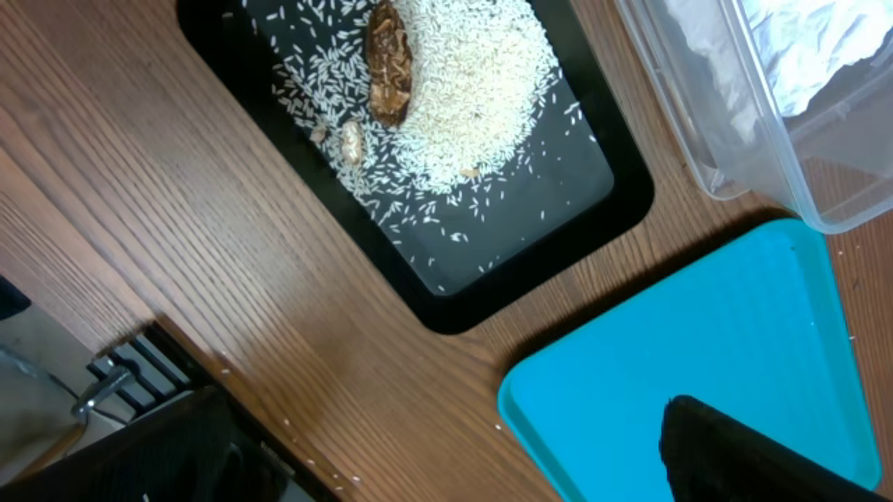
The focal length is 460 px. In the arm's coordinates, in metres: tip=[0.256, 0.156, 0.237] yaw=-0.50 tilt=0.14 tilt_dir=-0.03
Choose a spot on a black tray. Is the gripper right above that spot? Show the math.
Black tray: at (563, 214)
Where the gripper would land: (403, 170)
Offset right in the image ≈ 0.119 m
Offset up in the image ≈ -0.036 m
Image right, in the arm's axes = (cos(yaw), sin(yaw)) = (cos(-0.50), sin(-0.50)) = (0.878, -0.479)
Image up, in the arm's axes = (-sin(yaw), cos(yaw)) = (0.479, 0.878)
Move = offset right * image right + offset up * image up = 0.119 * (0.878, -0.479) + (-0.036) * (0.479, 0.878) = (0.087, -0.089) m
Goal = tip + move = (0.256, 0.156) + (0.087, -0.089) = (0.343, 0.067) m
Distance to move = sqrt(0.087^2 + (-0.089)^2) = 0.124 m
Lined up (within 0.02 m)? 0.124 >= 0.02, so no
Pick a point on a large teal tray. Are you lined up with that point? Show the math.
Large teal tray: at (730, 336)
Where the gripper would land: (403, 170)
Offset right in the image ≈ 0.291 m
Offset up in the image ≈ -0.158 m
Image right, in the arm's axes = (cos(yaw), sin(yaw)) = (cos(-0.50), sin(-0.50)) = (0.878, -0.479)
Image up, in the arm's axes = (-sin(yaw), cos(yaw)) = (0.479, 0.878)
Move = offset right * image right + offset up * image up = 0.291 * (0.878, -0.479) + (-0.158) * (0.479, 0.878) = (0.180, -0.278) m
Goal = tip + move = (0.256, 0.156) + (0.180, -0.278) = (0.436, -0.122) m
Distance to move = sqrt(0.180^2 + (-0.278)^2) = 0.331 m
Lined up (within 0.02 m)? 0.331 >= 0.02, so no
